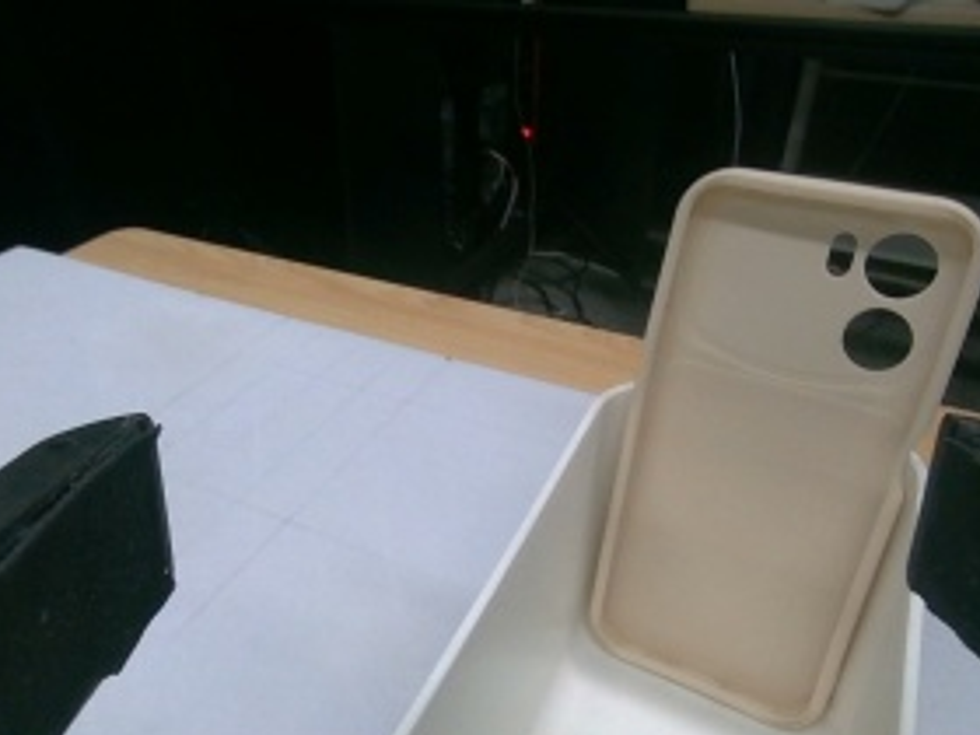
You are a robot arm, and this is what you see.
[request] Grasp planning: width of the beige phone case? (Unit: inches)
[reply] 3.3 inches
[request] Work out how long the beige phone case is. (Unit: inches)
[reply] 6.7 inches
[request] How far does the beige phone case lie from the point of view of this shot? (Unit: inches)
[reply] 9.1 inches
